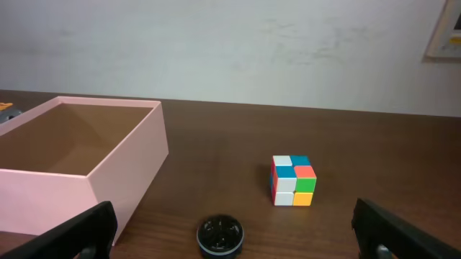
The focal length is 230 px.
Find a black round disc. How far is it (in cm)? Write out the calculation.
Location: (219, 235)
Edge pixels: (196, 236), (243, 236)
Span in pixels = 243 − 196 = 47 px
Physical span ≈ 5.2 cm
Depth = focal length × physical span / span in pixels = 230 × 5.2 / 47 = 25.4 cm
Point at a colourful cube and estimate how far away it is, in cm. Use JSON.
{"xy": [293, 180], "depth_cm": 29.8}
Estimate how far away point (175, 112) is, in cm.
58.6
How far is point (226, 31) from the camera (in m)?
0.556
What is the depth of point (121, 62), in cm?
63.5
